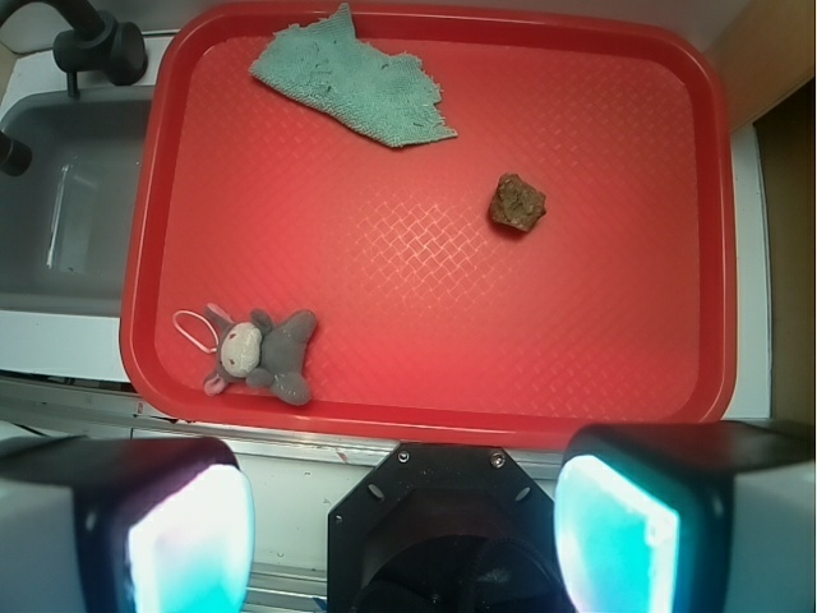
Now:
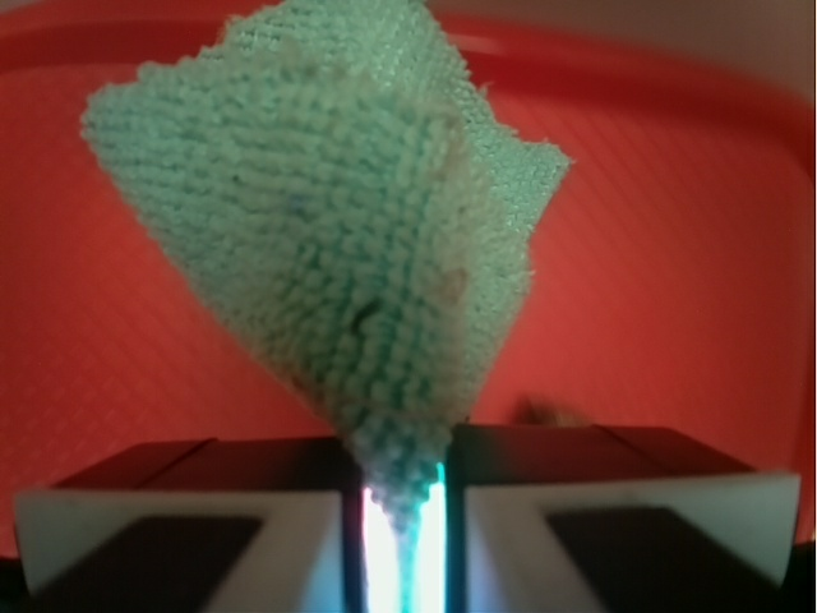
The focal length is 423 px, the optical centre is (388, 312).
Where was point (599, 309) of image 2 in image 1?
[535, 145]
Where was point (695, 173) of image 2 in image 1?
[590, 75]
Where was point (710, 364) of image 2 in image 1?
[615, 180]
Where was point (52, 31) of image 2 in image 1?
[260, 22]
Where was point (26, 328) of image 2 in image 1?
[235, 153]
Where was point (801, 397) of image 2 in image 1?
[697, 208]
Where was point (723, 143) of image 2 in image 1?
[608, 60]
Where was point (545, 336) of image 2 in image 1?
[503, 158]
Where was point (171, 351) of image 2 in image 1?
[306, 163]
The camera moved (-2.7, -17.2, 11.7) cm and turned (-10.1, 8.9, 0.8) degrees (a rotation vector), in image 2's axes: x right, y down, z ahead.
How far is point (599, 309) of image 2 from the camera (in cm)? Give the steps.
Same point in image 1: (535, 145)
Lens distortion: small
With the camera's turn undone = (535, 145) rotated by (10.1, -8.9, -0.8) degrees = (471, 59)
Disparity in y = 59 - 309 = -250 px
Pixels from centre = 59 - 312 = -253 px
Depth = (focal length * move down - pixels from centre * move ahead) / disparity = (423 * (-17.2) - (-253) * 11.7) / (-250) = (-7275.6 - (-2960.1)) / (-250) = -4315.5 / (-250) = 17.3 cm
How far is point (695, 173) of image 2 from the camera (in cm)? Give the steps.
Same point in image 1: (590, 75)
Lens distortion: too large to triangulate
Depth by eye ~ 16.8 cm
